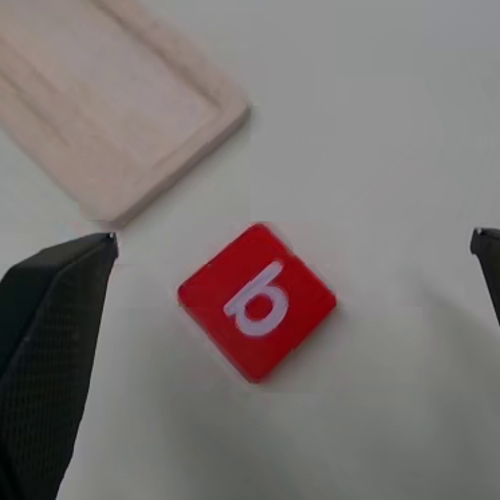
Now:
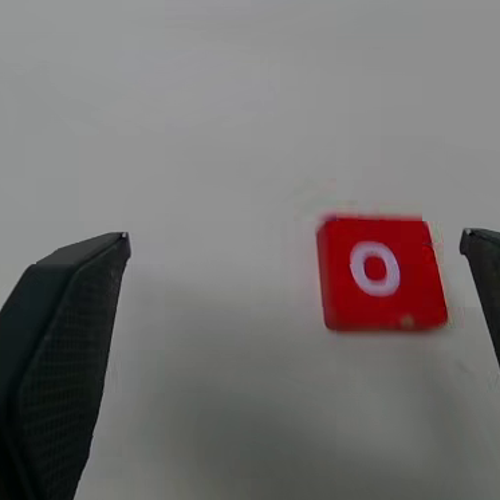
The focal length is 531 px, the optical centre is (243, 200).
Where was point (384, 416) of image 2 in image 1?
out of view
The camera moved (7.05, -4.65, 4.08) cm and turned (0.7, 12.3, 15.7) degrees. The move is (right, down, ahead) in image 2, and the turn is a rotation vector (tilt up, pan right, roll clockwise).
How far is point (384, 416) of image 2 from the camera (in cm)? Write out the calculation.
Same point in image 1: out of view, so can't triangulate
Depth by eye ≈ 12.7 cm
